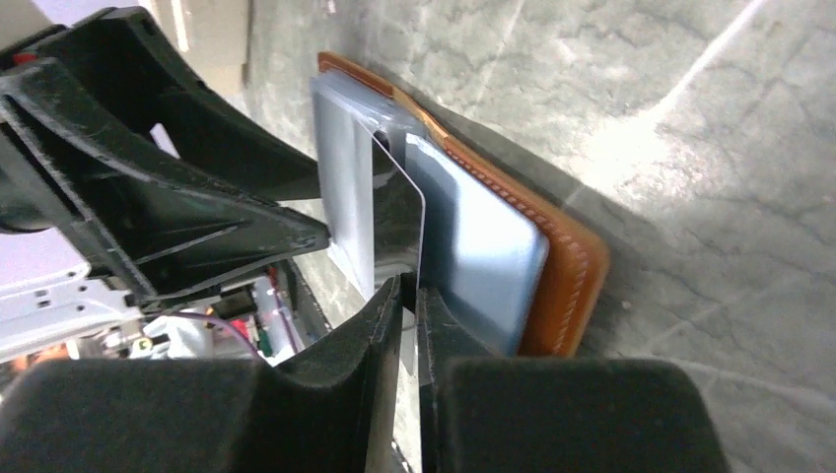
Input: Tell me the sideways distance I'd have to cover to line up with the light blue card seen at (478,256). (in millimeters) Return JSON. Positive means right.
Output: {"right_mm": 20}
